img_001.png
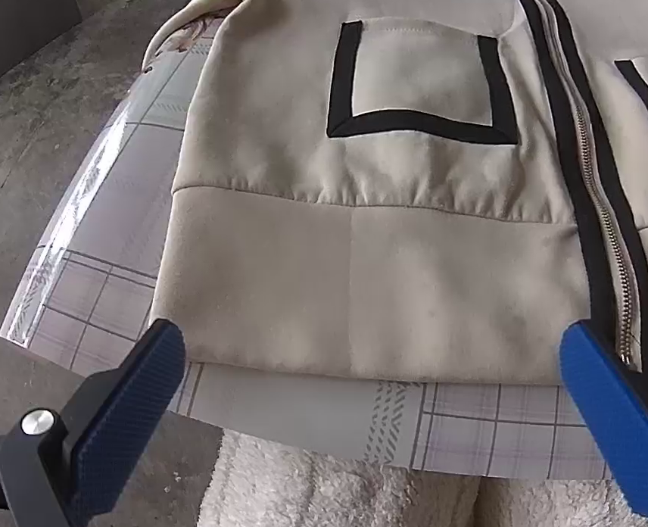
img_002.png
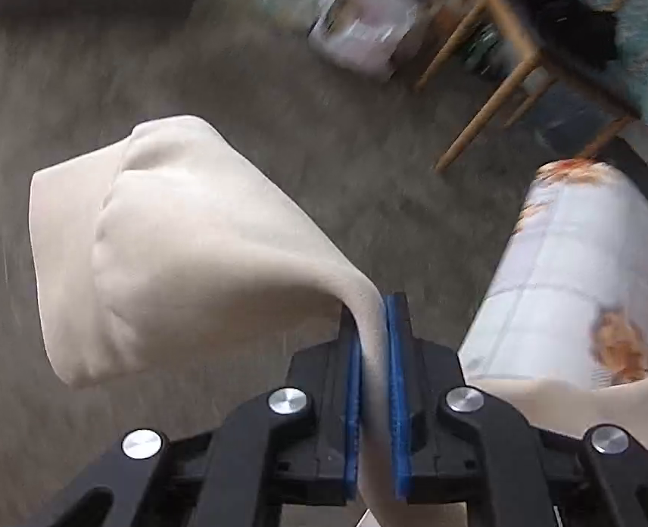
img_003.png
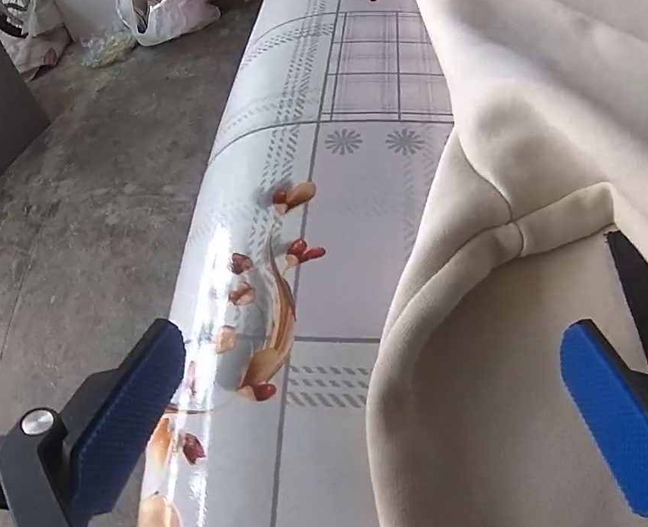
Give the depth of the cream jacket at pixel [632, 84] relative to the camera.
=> Around 15.1 cm
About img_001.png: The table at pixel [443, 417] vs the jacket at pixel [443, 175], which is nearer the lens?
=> The table
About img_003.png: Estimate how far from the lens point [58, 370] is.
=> Around 69.7 cm
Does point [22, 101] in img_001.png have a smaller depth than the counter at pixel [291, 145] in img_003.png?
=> No
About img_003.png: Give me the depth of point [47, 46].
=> Around 122.3 cm
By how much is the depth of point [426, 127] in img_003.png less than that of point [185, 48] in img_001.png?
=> 13.2 cm
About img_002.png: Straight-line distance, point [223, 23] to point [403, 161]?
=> Around 59.0 cm
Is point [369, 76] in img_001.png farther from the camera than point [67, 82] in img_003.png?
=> No
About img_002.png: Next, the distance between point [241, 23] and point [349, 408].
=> Around 122.4 cm
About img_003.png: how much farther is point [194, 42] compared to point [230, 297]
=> Around 97.8 cm
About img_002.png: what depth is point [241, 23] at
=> Around 109.2 cm
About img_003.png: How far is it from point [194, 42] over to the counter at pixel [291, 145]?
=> Around 114.5 cm
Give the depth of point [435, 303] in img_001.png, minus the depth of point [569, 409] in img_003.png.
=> 9.8 cm
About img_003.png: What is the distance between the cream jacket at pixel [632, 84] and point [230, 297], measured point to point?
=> Around 18.0 cm
